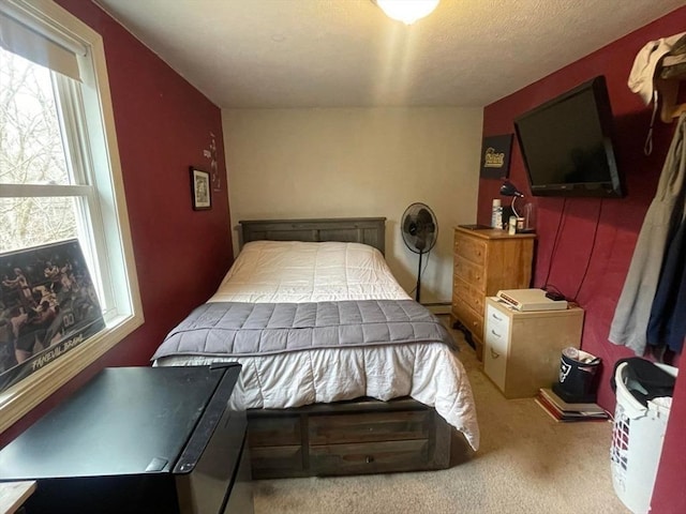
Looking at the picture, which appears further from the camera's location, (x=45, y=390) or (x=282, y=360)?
(x=282, y=360)

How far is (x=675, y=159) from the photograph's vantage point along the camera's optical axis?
4.68ft

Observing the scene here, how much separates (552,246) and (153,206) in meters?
2.74

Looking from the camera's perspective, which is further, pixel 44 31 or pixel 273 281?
pixel 273 281

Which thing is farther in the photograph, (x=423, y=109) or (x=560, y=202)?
(x=423, y=109)

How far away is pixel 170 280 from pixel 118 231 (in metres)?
0.59

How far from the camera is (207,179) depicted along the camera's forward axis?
2.82 meters

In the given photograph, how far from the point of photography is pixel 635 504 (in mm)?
1433

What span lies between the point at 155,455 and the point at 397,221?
307cm

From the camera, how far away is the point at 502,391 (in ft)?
7.52

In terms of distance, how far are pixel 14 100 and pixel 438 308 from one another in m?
3.57

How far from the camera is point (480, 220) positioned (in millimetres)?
3535

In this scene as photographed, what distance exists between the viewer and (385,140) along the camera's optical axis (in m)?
3.41

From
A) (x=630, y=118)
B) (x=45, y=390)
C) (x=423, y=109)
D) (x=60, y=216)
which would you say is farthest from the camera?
(x=423, y=109)

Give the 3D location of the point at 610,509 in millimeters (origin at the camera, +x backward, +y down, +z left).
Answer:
(-1463, 1113, -1180)

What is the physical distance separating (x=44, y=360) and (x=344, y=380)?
1.17 m

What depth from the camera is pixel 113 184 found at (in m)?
1.59

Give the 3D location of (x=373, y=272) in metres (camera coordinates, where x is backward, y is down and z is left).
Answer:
(-2.79, 0.13, -0.26)

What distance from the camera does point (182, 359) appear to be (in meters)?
1.56

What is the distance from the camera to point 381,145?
3.42 metres

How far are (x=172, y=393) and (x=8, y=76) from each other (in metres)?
1.28

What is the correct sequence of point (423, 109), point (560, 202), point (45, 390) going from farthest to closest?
point (423, 109) > point (560, 202) > point (45, 390)

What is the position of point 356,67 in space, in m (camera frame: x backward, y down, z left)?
(-2.25, -1.28, -0.09)
